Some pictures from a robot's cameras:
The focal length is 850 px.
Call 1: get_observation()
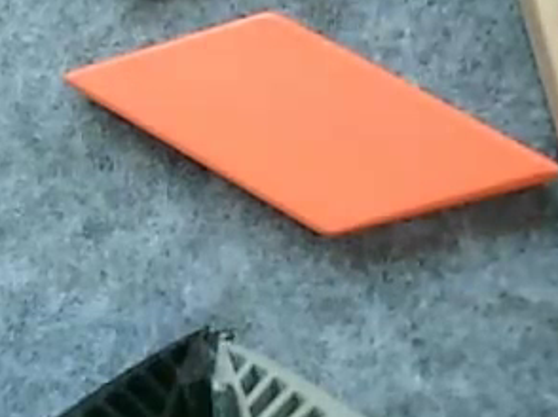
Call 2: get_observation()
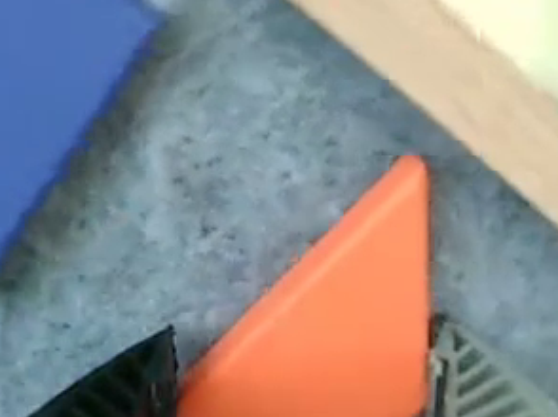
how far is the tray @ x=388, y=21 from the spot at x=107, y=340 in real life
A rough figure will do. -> 58 mm
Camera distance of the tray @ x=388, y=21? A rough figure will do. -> 93 mm
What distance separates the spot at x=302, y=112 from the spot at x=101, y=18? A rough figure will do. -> 27 mm
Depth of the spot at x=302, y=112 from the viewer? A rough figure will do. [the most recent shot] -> 106 mm
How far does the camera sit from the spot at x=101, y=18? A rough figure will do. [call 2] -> 92 mm
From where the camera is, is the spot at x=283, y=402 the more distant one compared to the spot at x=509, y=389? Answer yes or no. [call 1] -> no
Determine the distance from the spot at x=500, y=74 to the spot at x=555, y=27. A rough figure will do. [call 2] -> 10 mm
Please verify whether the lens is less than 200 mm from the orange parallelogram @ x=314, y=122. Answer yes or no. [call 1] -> yes
